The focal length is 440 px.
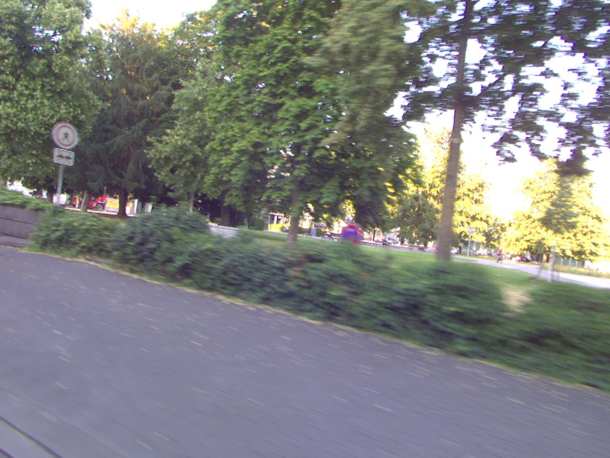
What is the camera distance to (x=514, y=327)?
5534 mm

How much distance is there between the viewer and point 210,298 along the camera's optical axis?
7.35 meters

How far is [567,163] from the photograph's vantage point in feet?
35.9

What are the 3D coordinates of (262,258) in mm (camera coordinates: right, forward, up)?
(-764, 7774, -500)

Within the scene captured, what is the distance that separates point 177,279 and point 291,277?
2519mm

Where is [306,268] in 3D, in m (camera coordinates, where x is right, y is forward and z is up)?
(0.02, 6.97, -0.60)

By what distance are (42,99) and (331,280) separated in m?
19.7

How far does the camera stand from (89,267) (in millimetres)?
8985

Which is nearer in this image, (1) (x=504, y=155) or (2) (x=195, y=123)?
(1) (x=504, y=155)

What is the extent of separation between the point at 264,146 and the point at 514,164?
894cm

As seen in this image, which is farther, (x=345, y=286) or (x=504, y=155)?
(x=504, y=155)

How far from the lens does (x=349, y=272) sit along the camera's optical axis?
668 cm

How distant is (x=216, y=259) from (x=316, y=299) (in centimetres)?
215

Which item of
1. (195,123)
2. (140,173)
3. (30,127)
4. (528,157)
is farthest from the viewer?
(140,173)

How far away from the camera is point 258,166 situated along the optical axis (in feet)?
56.7

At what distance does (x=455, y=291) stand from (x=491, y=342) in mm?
734

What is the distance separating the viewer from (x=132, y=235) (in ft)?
29.2

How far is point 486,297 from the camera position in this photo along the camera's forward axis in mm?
5731

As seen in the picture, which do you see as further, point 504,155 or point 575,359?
point 504,155

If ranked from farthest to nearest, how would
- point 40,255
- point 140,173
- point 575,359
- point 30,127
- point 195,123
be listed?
point 140,173, point 195,123, point 30,127, point 40,255, point 575,359

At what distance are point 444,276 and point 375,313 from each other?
1108 millimetres

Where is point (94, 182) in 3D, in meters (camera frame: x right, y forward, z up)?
(-12.98, 26.58, 2.77)

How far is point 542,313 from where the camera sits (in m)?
5.58
